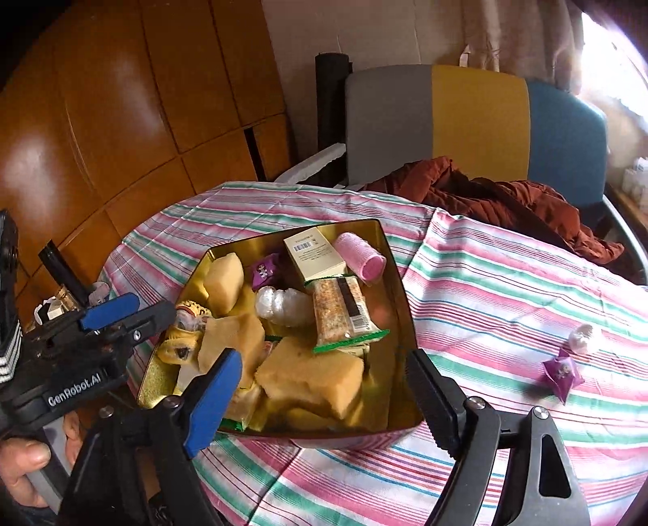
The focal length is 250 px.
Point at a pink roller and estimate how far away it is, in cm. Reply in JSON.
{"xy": [361, 256], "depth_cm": 27.5}
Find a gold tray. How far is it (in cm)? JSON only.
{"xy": [385, 413], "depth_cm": 20.2}
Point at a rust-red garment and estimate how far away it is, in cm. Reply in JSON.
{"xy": [525, 207], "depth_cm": 38.7}
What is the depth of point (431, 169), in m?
0.521
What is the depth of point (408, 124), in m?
0.777
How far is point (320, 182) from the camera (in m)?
1.061
